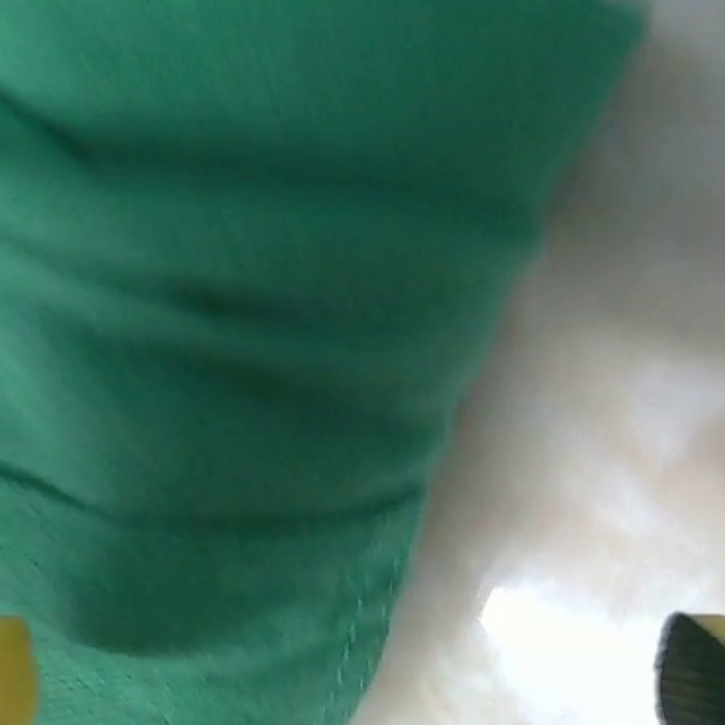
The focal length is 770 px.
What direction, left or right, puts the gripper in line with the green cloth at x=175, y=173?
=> Left
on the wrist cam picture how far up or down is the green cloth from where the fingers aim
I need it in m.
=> 0.053 m up
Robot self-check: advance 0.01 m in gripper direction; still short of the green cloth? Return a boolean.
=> True
